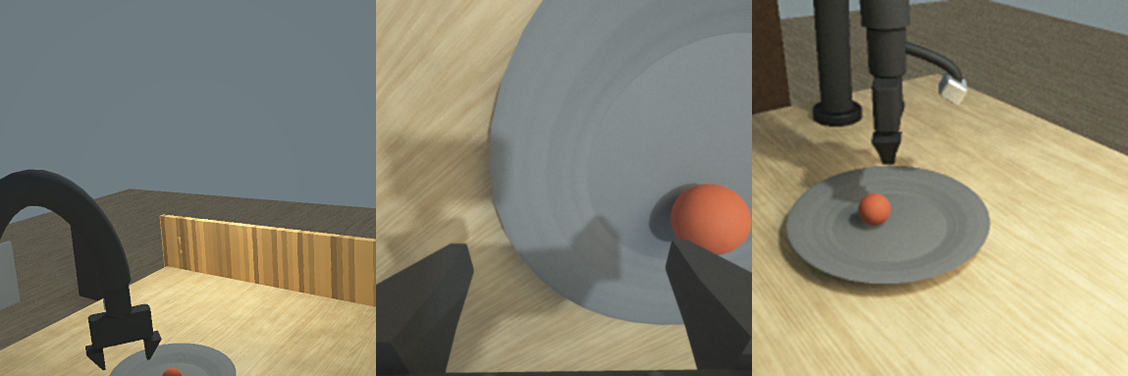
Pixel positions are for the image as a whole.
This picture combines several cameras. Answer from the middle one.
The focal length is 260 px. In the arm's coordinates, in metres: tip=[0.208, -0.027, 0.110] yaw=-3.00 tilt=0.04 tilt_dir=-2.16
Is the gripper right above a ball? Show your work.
Ball: pixel (711, 218)
Spot straight below the gripper: (565, 185)
Offset right in the image ≈ 0.073 m
Offset up in the image ≈ -0.004 m
Image right, in the arm's axes = (cos(yaw), sin(yaw)) = (cos(-3.00), sin(-3.00)) = (-0.990, -0.141)
Image up, in the arm's axes = (-sin(yaw), cos(yaw)) = (0.141, -0.990)
Move = offset right × image right + offset up × image up = 0.073 × (-0.990, -0.141) + (-0.004) × (0.141, -0.990) = (-0.073, -0.006) m
New position = tip + move = (0.208, -0.027) + (-0.073, -0.006) = (0.135, -0.033) m
Length of the move = √((-0.073)² + (-0.006)²) = 0.073 m
Lined up (within 0.02 m)? 0.073 ≥ 0.02, so no
